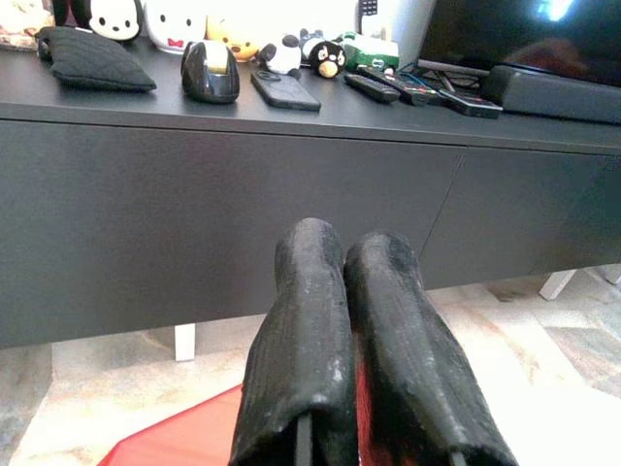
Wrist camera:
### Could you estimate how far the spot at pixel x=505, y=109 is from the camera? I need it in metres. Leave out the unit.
0.848

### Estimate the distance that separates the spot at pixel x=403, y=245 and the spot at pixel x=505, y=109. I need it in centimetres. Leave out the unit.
89.2

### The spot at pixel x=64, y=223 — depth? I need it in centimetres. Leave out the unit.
45.8

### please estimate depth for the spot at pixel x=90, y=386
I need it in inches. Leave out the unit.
29.6

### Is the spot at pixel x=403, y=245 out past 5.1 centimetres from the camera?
Yes

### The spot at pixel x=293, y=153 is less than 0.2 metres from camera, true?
No

